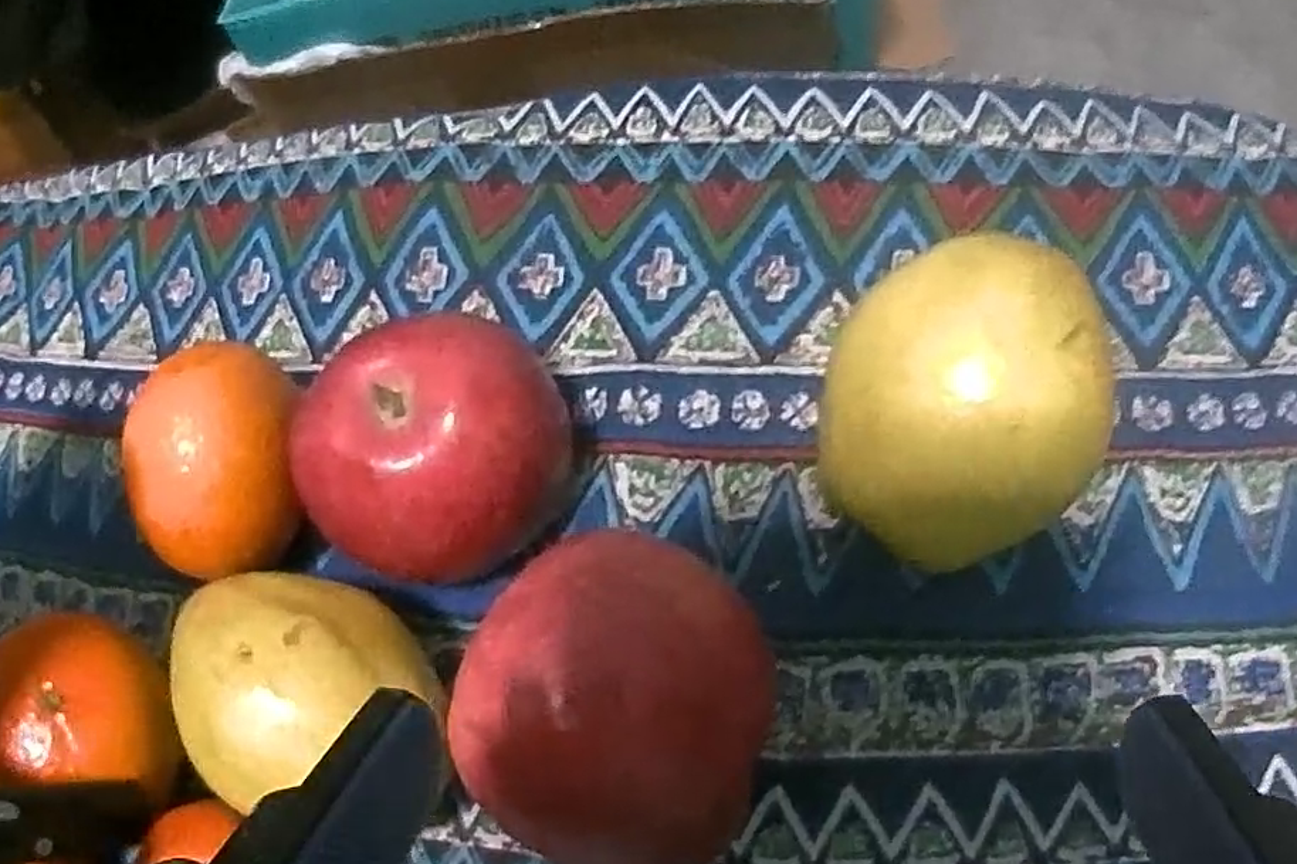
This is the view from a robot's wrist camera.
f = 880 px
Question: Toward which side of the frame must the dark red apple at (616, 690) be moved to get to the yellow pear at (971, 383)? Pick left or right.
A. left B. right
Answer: B

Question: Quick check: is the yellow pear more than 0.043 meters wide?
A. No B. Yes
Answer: B

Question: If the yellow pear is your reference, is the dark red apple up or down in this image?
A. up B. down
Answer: B

